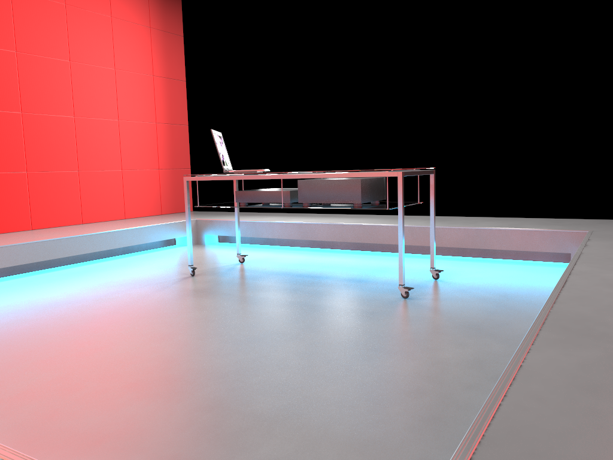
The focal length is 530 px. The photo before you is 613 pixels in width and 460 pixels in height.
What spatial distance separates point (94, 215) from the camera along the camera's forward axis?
514 cm

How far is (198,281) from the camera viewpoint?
3456 mm

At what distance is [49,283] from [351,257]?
85.7 inches

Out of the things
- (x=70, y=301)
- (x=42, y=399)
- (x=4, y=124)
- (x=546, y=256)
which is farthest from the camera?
(x=4, y=124)

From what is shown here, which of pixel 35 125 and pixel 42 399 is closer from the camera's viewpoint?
pixel 42 399

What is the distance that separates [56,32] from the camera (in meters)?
4.74

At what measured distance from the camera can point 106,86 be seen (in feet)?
17.1

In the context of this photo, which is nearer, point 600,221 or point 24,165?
point 600,221

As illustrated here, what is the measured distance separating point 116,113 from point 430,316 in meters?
4.08

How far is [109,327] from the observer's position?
247 centimetres

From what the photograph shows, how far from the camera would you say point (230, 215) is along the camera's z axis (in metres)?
5.47

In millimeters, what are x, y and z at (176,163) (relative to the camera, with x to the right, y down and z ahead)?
(-1475, -753, 6043)

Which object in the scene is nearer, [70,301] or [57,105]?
[70,301]

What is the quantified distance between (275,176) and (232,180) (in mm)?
2835

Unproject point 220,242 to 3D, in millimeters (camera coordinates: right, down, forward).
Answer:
(-857, 128, 5297)

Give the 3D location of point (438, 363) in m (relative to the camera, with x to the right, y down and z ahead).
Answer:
(0.47, 0.48, 1.90)

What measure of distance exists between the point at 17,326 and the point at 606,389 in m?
2.46

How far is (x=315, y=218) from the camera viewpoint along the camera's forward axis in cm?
486

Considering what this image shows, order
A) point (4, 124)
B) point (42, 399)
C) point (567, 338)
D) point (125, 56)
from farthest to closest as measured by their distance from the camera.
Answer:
point (125, 56) > point (4, 124) > point (42, 399) > point (567, 338)

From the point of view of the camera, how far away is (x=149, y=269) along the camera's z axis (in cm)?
392

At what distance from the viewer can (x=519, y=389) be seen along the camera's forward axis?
1064 mm

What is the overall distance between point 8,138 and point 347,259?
297 cm

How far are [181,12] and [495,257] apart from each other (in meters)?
4.41
